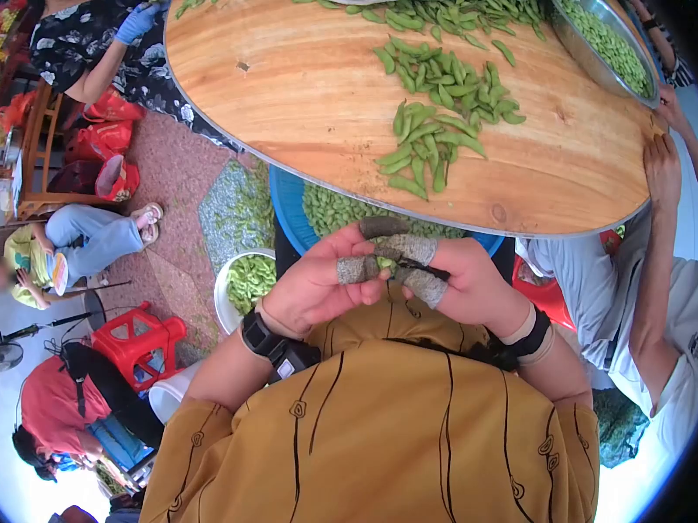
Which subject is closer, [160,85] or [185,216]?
[160,85]

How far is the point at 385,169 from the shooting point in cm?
26.5

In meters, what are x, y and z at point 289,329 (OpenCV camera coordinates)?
(-0.060, 0.070, 0.265)

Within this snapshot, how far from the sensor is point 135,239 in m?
1.075

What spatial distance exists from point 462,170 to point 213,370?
35.7cm

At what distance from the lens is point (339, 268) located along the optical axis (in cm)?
23.2

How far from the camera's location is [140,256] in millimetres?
1258

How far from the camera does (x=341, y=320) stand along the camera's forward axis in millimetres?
318

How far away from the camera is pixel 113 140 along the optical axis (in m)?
1.038

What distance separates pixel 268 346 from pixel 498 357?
0.792 ft

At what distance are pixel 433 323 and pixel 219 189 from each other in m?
1.153

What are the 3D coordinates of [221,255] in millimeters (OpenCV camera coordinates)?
(-592, -28, 1155)

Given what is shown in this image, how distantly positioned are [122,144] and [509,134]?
6.099 feet

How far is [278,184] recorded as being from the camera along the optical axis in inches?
17.16

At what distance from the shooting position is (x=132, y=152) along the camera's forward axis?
3.932 feet

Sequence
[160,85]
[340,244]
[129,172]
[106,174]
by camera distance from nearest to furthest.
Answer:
[340,244] < [160,85] < [106,174] < [129,172]

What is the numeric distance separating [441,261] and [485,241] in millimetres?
262

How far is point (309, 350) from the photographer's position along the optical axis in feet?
0.828

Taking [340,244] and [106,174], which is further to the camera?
[106,174]

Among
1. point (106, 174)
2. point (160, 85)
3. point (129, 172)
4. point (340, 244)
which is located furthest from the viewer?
point (129, 172)

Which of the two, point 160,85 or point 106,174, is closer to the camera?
point 160,85

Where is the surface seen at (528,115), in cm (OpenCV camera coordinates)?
(22.1, -16.9, 23.3)

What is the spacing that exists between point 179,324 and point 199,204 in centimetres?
66.4
